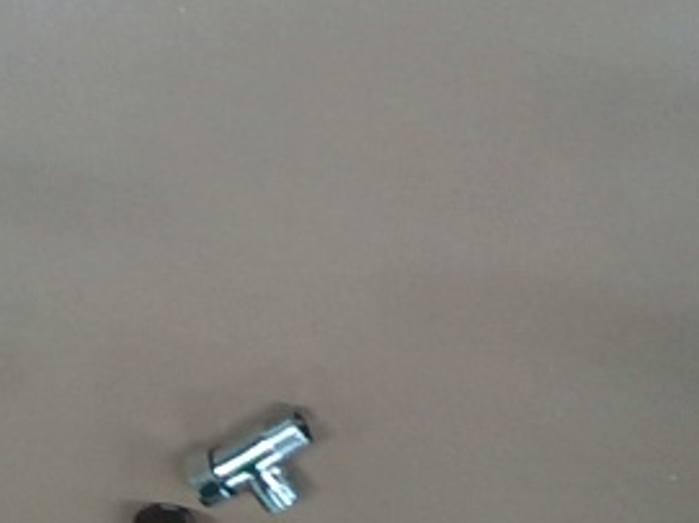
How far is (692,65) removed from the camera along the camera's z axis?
419mm

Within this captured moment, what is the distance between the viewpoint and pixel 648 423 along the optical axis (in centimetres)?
46.1

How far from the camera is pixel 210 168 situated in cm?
44.3

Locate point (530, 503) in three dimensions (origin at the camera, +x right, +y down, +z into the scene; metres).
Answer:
(0.084, 0.112, 0.475)

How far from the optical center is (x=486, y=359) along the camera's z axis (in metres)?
0.46

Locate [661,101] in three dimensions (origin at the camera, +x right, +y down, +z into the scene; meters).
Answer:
(0.131, -0.068, 0.423)

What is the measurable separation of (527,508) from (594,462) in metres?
0.04

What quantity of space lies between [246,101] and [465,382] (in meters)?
0.16

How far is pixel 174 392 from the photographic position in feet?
1.55

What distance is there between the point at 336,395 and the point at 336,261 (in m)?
0.06

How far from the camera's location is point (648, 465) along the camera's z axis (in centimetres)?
46.6

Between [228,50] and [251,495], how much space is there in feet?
0.69

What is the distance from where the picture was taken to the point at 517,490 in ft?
1.55

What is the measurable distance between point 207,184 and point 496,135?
12.9 cm

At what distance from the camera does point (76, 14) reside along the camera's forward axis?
0.43 metres

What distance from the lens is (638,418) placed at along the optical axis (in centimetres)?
46.1

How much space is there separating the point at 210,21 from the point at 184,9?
0.49 inches

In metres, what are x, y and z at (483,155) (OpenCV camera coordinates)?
(0.058, -0.046, 0.434)
